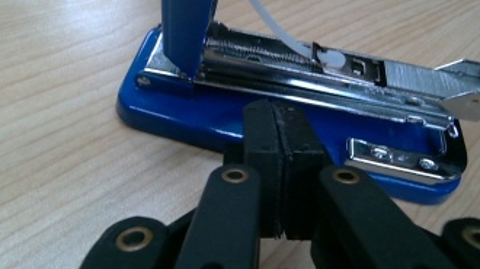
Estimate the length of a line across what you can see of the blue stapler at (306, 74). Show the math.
Actual size ≈ 12.4 cm
Endpoints: (152, 29), (461, 119)
Size in the image = √((461 - 152)² + (119 - 29)²) = 322 px
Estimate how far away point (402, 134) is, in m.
0.121
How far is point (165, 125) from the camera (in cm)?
11.4
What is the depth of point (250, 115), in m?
0.082
